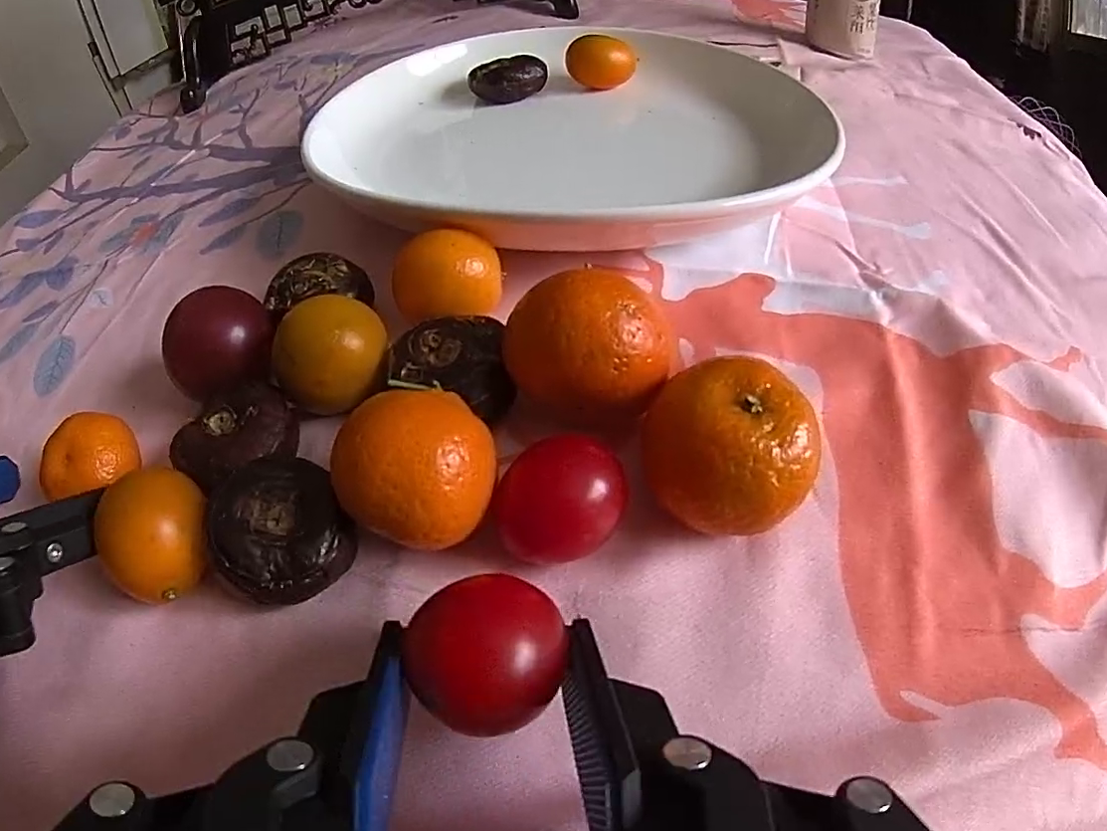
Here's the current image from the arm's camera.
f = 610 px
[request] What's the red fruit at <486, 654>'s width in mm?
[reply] 30
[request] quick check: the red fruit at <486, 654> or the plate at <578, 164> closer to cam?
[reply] red fruit
